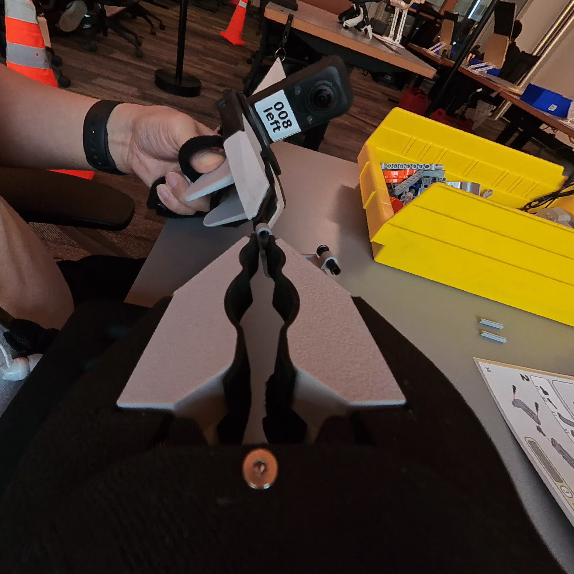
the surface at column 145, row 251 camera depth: 112cm.
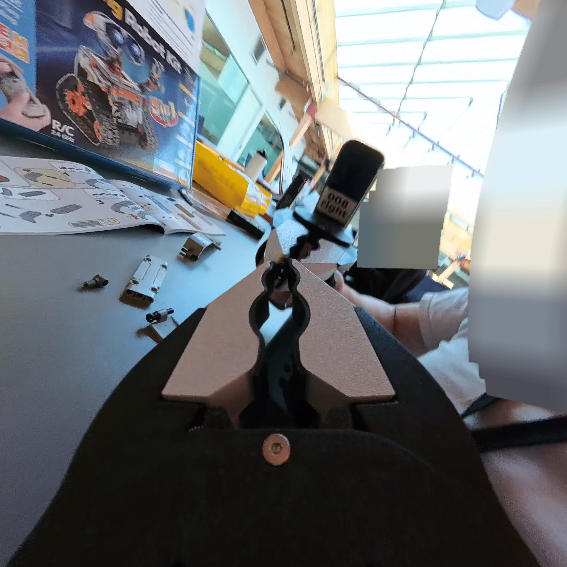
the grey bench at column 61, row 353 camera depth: 14cm.
